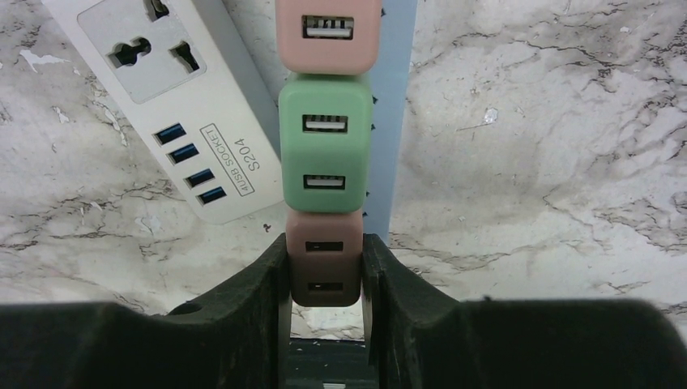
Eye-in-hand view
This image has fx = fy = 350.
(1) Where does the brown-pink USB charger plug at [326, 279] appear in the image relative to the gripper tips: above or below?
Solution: In the image, the brown-pink USB charger plug at [326, 279] is below the gripper tips.
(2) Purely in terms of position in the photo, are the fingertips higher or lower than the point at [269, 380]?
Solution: The fingertips are higher in the photo.
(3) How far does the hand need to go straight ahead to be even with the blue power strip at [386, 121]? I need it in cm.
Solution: The blue power strip at [386, 121] is 3 cm ahead.
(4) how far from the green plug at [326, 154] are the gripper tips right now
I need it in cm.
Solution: Distance is 6 cm.
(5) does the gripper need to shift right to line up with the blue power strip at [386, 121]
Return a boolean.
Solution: True
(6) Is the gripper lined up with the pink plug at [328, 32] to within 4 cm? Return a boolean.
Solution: False
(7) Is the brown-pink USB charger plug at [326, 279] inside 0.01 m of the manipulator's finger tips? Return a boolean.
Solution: False
